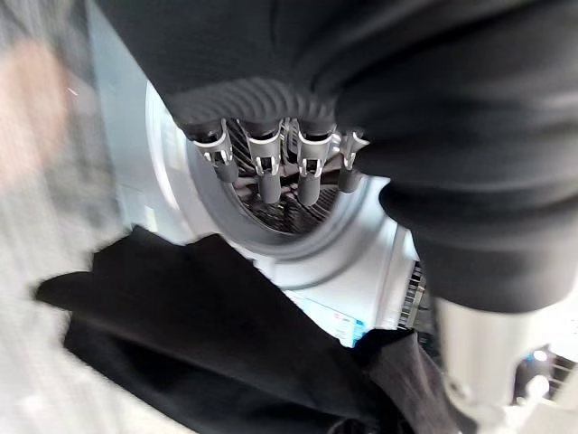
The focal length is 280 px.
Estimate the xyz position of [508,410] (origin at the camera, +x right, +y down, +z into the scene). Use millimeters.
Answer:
(91, 76, 120)

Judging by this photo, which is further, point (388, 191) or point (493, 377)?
point (493, 377)

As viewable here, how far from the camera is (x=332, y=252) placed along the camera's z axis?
41.8 cm

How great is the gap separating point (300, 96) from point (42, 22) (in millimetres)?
666

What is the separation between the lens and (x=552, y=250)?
6.3cm

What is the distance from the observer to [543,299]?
0.073m

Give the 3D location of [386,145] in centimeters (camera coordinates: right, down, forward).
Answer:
(2.2, -2.2, 7.0)

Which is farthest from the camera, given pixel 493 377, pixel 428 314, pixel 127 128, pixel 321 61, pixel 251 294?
pixel 127 128

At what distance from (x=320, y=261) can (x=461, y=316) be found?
34.8cm

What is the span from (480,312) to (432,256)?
0.96 inches

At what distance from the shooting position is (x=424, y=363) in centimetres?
17.1

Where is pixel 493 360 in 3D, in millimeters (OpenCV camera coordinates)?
(68, 44, 98)

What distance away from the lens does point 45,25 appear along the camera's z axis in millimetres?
474

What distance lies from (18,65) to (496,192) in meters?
0.701

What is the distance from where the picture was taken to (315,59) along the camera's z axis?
0.064 metres

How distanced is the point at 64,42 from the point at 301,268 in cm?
58.7

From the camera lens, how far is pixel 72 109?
1.801 feet

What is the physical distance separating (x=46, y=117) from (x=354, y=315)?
2.144ft

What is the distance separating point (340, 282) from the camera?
43.3 cm

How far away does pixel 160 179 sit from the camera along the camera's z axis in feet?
1.798

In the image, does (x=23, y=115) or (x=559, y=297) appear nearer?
(x=559, y=297)

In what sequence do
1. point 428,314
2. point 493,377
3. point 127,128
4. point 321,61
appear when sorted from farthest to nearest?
point 127,128 → point 428,314 → point 493,377 → point 321,61
